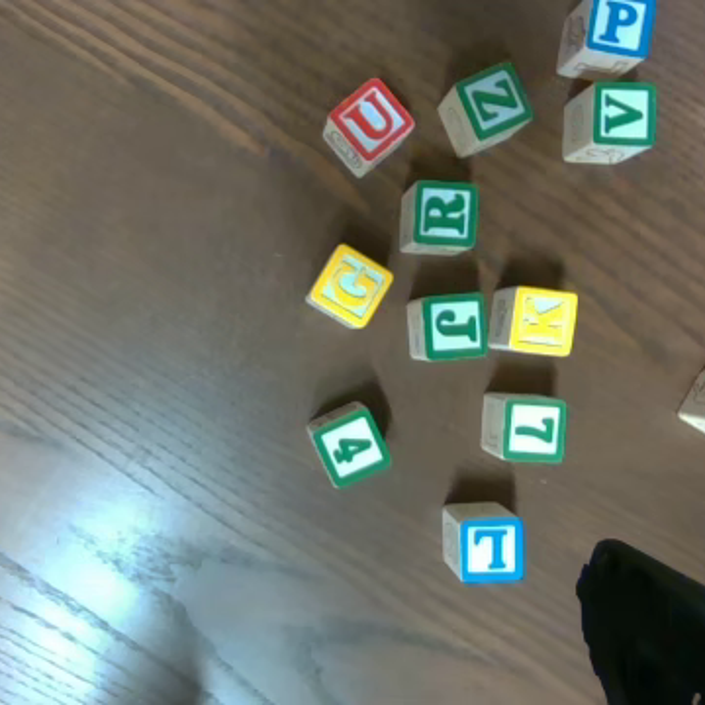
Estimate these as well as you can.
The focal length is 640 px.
A hand sweeping in sideways from the right side of the frame would come level with which one first, the cube at column 484, row 108 or the yellow block at column 353, row 282?

the cube

If someone looked at this image through the back of the sheet, on which side of the cube at column 484, row 108 would they see the yellow block at column 353, row 282, left or right?

right

